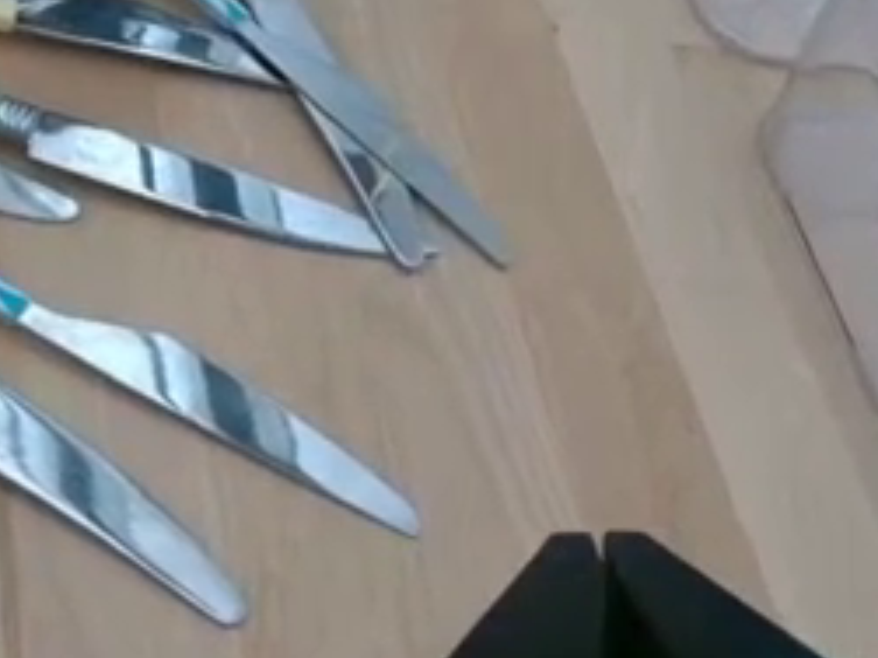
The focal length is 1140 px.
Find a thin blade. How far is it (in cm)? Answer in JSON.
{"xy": [141, 358], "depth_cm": 28.2}
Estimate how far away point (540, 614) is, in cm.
8.5
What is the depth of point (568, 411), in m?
0.318
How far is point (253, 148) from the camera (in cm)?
33.0
